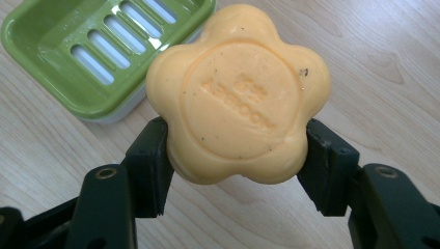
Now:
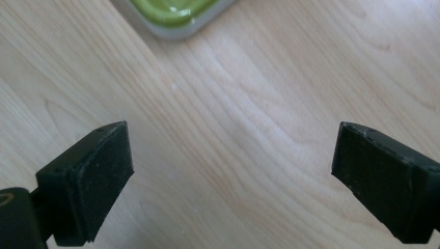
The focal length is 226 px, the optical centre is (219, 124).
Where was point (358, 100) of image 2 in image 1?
hidden
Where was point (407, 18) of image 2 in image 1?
[332, 68]
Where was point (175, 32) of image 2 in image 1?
[101, 119]
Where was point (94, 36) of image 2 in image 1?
[40, 126]
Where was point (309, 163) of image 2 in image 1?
[258, 224]
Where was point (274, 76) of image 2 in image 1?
hidden
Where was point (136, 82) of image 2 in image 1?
[79, 163]
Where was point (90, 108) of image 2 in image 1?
[35, 194]
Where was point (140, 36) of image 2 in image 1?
[81, 121]
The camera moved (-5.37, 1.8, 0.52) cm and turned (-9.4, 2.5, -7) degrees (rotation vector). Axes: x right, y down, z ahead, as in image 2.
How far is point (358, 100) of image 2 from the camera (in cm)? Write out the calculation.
In image 1: hidden, so can't triangulate
Estimated depth: about 17.1 cm
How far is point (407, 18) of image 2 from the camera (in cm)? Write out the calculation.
In image 1: (332, 68)
Lens distortion: small
With the camera's turn undone = (332, 68) rotated by (9.4, -2.5, 7) degrees = (334, 43)
Shift in x = 334 - 407 = -73 px
Pixels from centre = 334 - 219 = 115 px
Depth = (focal length * move right - pixels from centre * move ahead) / shift = (226 * (-5.37) - 115 * 0.52) / (-73) = (-1213.62 - 59.8) / (-73) = -1273.42 / (-73) = 17.4 cm
